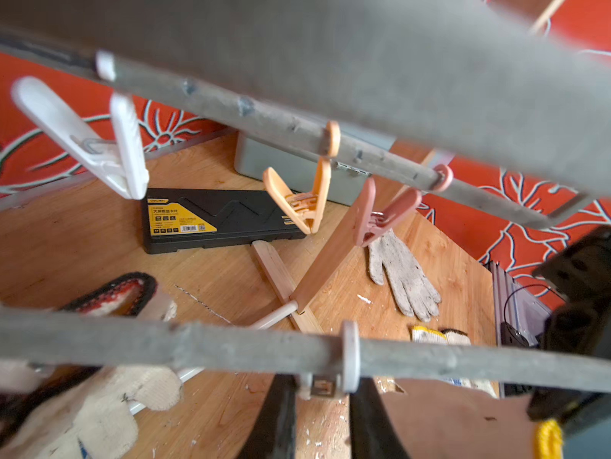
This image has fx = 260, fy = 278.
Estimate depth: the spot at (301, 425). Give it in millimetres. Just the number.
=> 304
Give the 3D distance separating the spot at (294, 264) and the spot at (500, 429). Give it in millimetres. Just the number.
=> 323
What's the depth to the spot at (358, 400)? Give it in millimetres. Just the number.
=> 72
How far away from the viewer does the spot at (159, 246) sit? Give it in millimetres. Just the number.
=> 336
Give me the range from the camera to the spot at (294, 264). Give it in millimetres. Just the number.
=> 431
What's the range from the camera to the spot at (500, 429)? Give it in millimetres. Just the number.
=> 136
